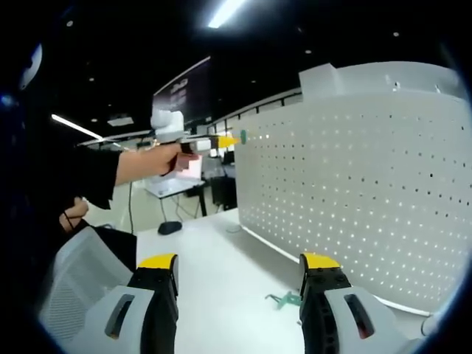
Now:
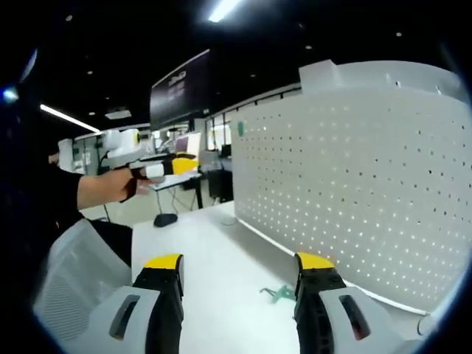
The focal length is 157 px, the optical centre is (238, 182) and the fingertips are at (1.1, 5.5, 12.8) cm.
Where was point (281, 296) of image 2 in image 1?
[286, 302]
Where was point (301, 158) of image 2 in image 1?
[303, 165]
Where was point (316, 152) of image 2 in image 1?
[319, 159]
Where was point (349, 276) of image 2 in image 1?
[353, 281]
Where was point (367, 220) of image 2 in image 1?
[370, 226]
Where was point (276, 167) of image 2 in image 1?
[280, 174]
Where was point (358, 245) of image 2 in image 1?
[362, 251]
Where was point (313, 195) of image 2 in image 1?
[316, 202]
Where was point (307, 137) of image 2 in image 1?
[310, 145]
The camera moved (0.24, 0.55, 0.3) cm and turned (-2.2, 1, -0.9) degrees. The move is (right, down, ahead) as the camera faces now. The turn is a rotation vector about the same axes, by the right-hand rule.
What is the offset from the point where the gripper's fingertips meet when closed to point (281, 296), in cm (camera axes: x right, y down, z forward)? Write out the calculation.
Match in image 1: (286, 302)
Lens distortion: too large to triangulate
Depth ~ 22.9 cm
Right of the camera ~ 8.2 cm
Down from the camera ~ 21.8 cm
Offset = (right, down, depth) - fingertips = (8.2, 21.8, 22.9) - (1.1, 5.5, 12.8) = (7.1, 16.3, 10.1) cm
Would closing now pinch that exact spot? no
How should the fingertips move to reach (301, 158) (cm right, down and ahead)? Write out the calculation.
Match in image 1: (303, 165)
Lens distortion: small
Without the rotation = (303, 165) rotated by (2.2, -1, 0.9) degrees = (300, 160)
Shift in y = 160 - 158 = 2 px, too small to triangulate
Depth ~ 29.3 cm
Right of the camera ~ 12.6 cm
Down from the camera ~ -4.8 cm
Offset = (right, down, depth) - fingertips = (12.6, -4.8, 29.3) - (1.1, 5.5, 12.8) = (11.5, -10.3, 16.5) cm
Would closing now pinch that exact spot? no
